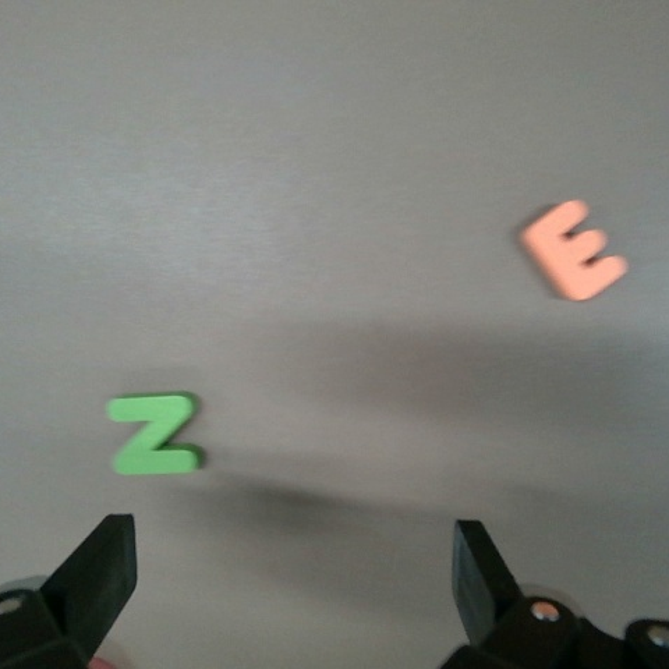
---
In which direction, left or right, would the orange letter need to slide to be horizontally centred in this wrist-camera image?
left
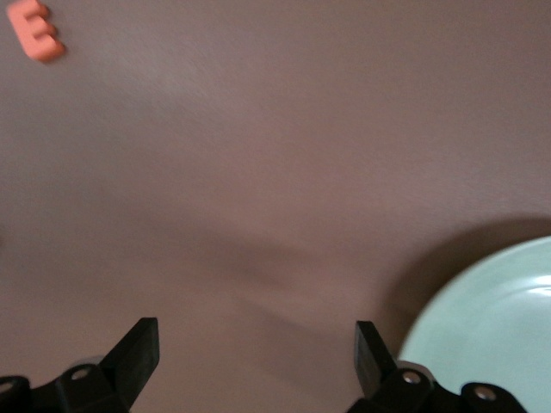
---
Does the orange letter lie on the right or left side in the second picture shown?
left
